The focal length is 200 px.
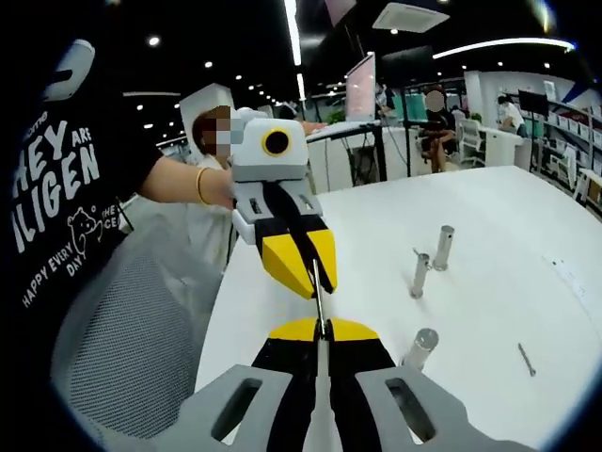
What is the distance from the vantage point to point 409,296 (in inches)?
8.75

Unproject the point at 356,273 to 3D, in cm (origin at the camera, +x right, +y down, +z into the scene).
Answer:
(6.1, 6.3, 27.9)

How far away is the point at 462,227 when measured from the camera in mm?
306

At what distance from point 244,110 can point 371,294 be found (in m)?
0.263

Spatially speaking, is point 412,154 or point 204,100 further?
point 204,100

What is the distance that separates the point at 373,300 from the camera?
0.759 feet

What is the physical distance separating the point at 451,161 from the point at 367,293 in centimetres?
239.0

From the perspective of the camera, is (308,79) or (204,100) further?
(308,79)

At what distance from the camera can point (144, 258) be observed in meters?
0.215

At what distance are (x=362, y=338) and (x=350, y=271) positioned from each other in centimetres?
20.8

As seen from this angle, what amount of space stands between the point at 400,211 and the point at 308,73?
5.307 meters

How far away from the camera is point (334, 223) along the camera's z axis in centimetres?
41.3

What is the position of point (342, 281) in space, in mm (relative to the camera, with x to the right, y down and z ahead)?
(41, 72, 272)

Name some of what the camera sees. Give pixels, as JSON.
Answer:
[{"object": "thin cotter pin", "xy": [319, 301]}]

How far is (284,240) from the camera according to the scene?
0.133m

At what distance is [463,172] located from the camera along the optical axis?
1.751ft

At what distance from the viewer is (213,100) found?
9.841 feet

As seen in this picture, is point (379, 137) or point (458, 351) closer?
point (458, 351)
